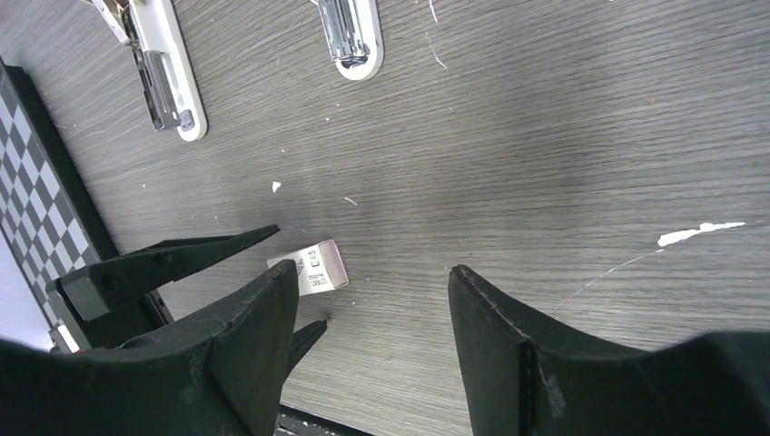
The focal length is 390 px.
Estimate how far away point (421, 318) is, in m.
0.235
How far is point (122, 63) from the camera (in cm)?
33.8
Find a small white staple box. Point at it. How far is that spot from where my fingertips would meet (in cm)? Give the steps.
Where the fingertips would meet: pixel (372, 270), depth ≈ 14.9 cm
Small white staple box: pixel (321, 276), depth ≈ 24.9 cm
Forward = object depth - fingertip depth = 24.9 - 14.9 = 10.0 cm
Right of the fingertips ≈ -3.4 cm
Down from the fingertips ≈ 1.6 cm
Total distance = √(forward² + right² + down²) = √(10.0² + (-3.4)² + 1.6²) = 10.7 cm
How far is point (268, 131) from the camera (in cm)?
26.3
